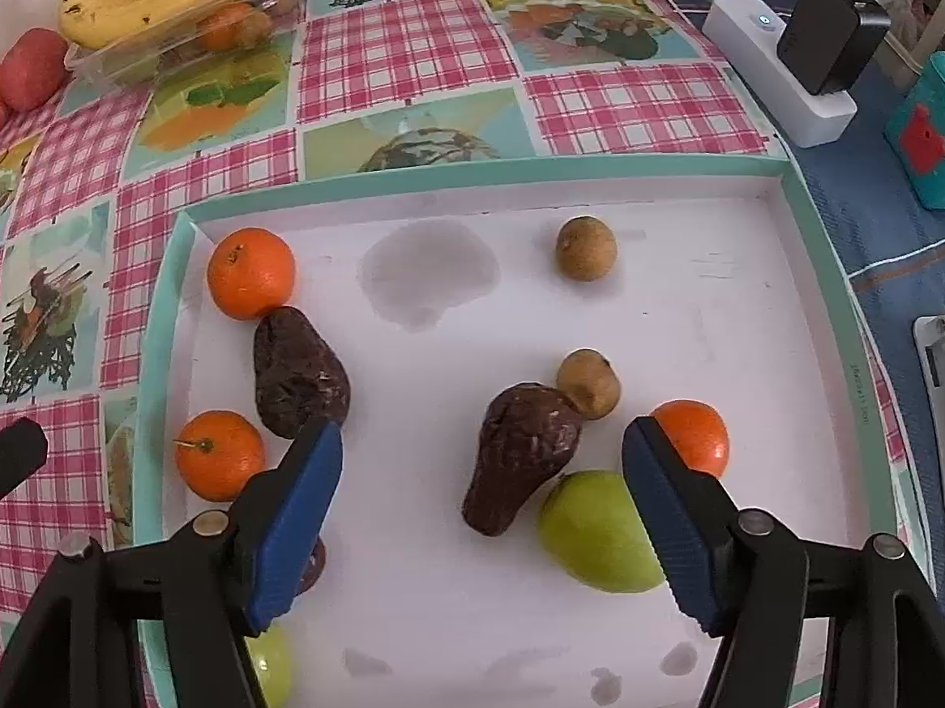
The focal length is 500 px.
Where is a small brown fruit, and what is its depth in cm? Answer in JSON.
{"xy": [588, 381], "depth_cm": 17.0}
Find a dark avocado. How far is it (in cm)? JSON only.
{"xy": [519, 457], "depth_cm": 15.1}
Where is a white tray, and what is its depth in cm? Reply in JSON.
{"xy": [692, 307], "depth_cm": 20.2}
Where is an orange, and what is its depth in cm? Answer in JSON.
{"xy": [694, 437], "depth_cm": 14.9}
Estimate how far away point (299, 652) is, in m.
0.15
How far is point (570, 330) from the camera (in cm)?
20.0
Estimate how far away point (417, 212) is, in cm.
22.2
